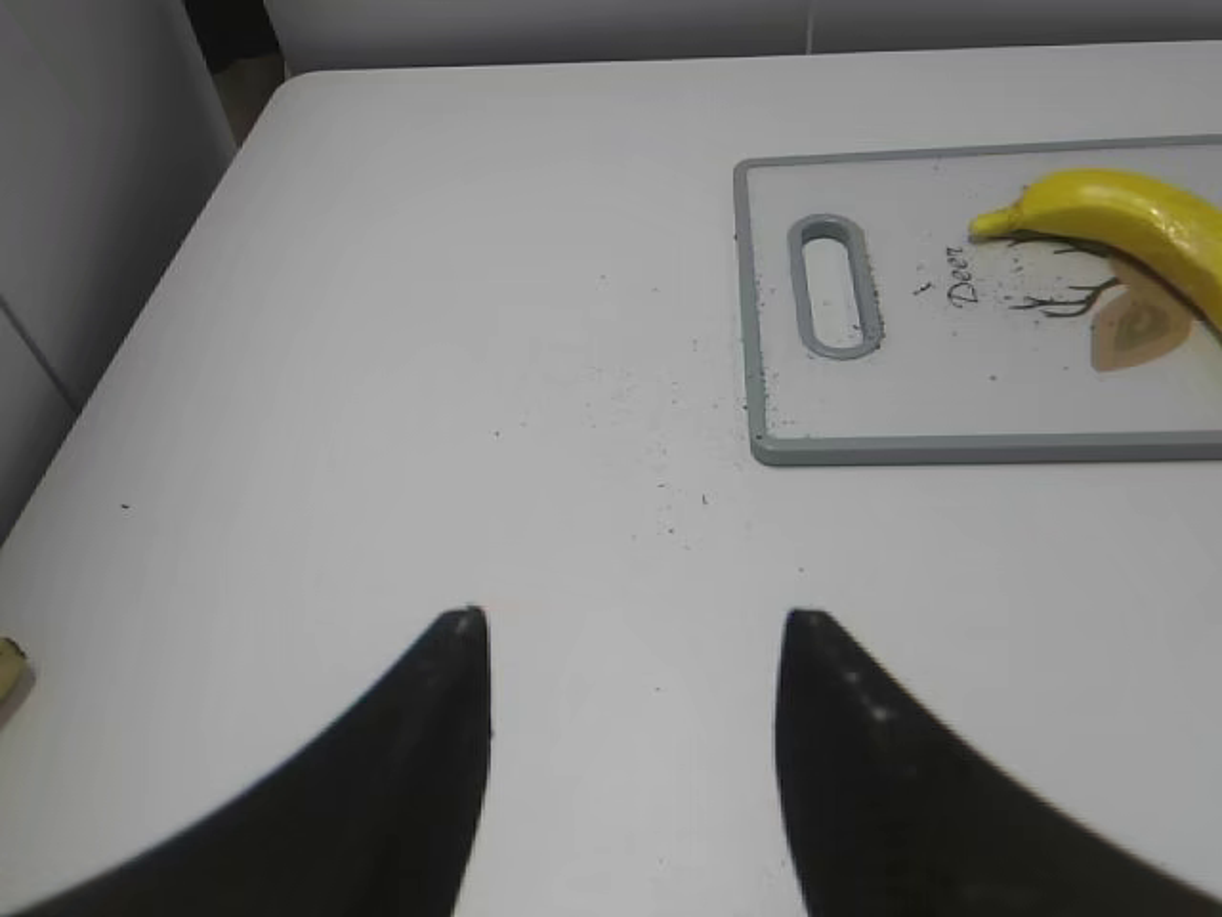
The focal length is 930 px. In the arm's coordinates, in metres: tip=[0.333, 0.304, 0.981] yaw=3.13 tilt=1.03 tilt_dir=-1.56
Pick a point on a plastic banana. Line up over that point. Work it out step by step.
Plastic banana: pixel (1138, 214)
Going straight down, the gripper lands: below the picture
Offset right in the picture ≈ 0.239 m
Offset up in the picture ≈ 0.317 m
Picture right, in the arm's axes = (cos(yaw), sin(yaw)) = (cos(3.13), sin(3.13)) = (-1.000, 0.012)
Picture up, in the arm's axes = (-sin(yaw), cos(yaw)) = (-0.012, -1.000)
Move = offset right * picture right + offset up * picture up = 0.239 * (-1.000, 0.012) + 0.317 * (-0.012, -1.000) = (-0.243, -0.314) m
Target = tip + move = (0.333, 0.304) + (-0.243, -0.314) = (0.090, -0.010) m
Length of the move = sqrt((-0.243)^2 + (-0.314)^2) = 0.397 m
Already lined up (within 0.02 m)? 0.397 >= 0.02, so no
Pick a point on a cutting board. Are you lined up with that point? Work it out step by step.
Cutting board: pixel (905, 344)
Going straight down, the gripper lands: below the picture
Offset right in the picture ≈ 0.127 m
Offset up in the picture ≈ 0.263 m
Picture right, in the arm's axes = (cos(yaw), sin(yaw)) = (cos(3.13), sin(3.13)) = (-1.000, 0.012)
Picture up, in the arm's axes = (-sin(yaw), cos(yaw)) = (-0.012, -1.000)
Move = offset right * picture right + offset up * picture up = 0.127 * (-1.000, 0.012) + 0.263 * (-0.012, -1.000) = (-0.130, -0.261) m
Target = tip + move = (0.333, 0.304) + (-0.130, -0.261) = (0.203, 0.043) m
Length of the move = sqrt((-0.130)^2 + (-0.261)^2) = 0.292 m
Lined up (within 0.02 m)? 0.292 >= 0.02, so no
